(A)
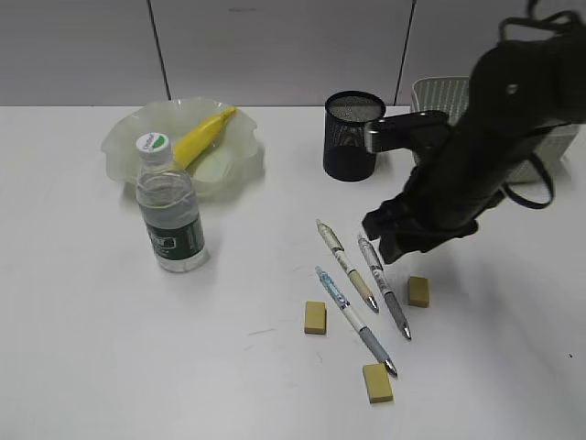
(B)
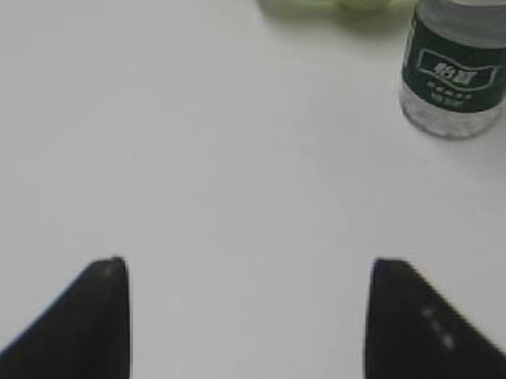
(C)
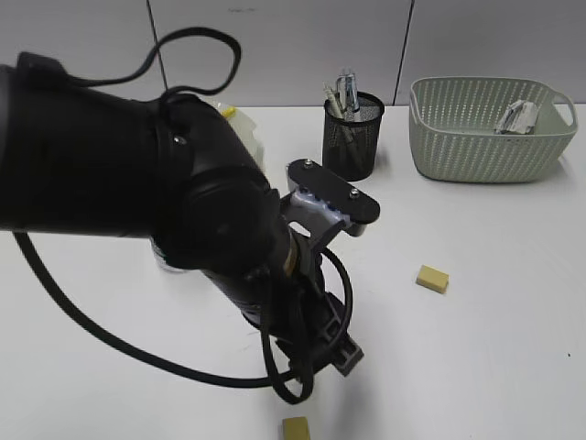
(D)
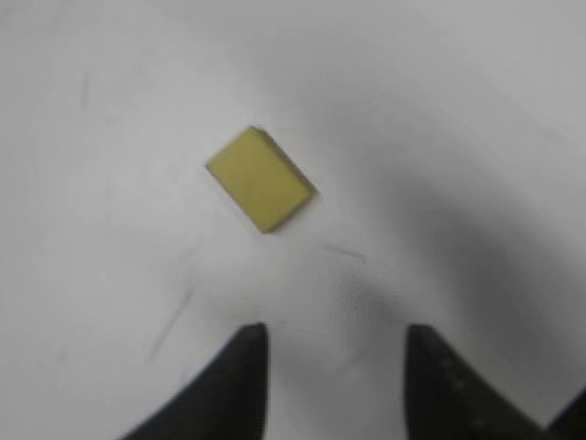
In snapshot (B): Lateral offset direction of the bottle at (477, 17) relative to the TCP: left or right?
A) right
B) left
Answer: A
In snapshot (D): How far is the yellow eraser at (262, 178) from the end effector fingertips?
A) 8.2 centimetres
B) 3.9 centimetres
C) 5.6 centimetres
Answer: A
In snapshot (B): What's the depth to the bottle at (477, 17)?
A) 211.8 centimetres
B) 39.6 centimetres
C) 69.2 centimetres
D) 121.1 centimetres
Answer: B
